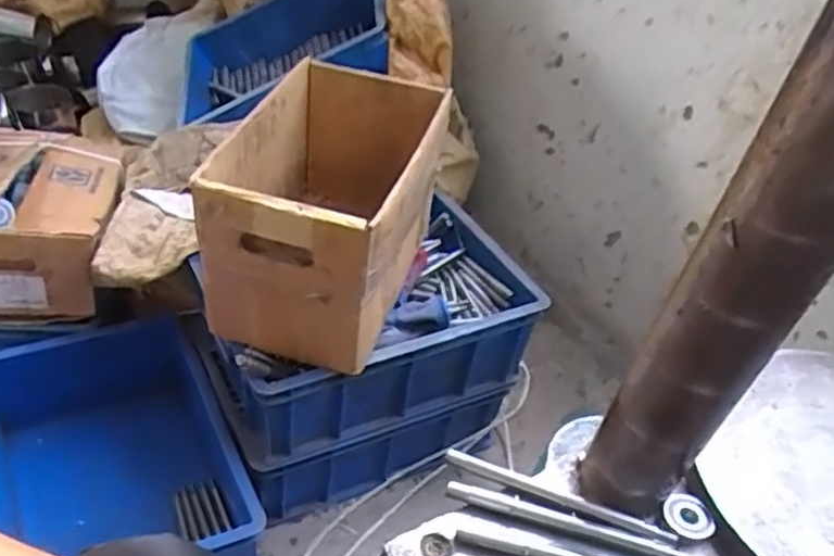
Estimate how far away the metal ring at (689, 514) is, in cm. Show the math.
Opposite edges: (663, 520), (714, 520)
True size ≈ 3.6 cm
Size in pixels = 714 − 663 = 51 px
Focal length ≈ 700 px
Distance from the camera = focal length × true size / size in pixels = 700 × 3.6 / 51 = 49.4 cm
